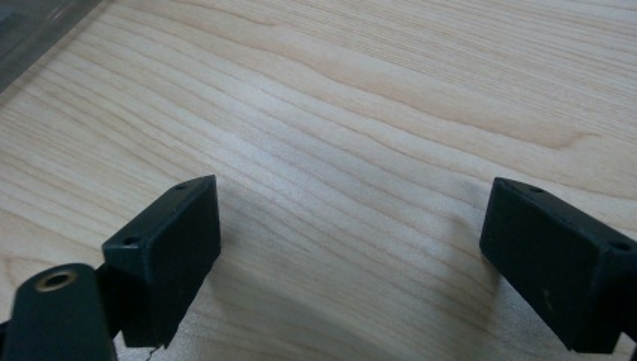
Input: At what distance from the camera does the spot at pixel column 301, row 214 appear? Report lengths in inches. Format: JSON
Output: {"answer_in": 4.1}
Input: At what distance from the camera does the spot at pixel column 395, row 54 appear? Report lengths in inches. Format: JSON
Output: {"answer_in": 5.4}
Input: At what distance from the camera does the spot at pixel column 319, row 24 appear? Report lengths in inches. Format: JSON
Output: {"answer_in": 5.8}
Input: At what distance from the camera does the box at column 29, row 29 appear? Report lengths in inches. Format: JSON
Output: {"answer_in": 5.8}
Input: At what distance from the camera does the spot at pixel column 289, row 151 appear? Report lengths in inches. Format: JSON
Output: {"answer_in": 4.6}
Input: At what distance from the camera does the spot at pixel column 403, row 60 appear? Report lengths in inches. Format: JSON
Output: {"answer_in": 5.4}
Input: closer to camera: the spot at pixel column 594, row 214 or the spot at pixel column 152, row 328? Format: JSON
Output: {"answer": "spot at pixel column 152, row 328"}
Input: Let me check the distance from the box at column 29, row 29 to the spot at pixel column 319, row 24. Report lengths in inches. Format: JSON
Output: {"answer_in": 5.2}
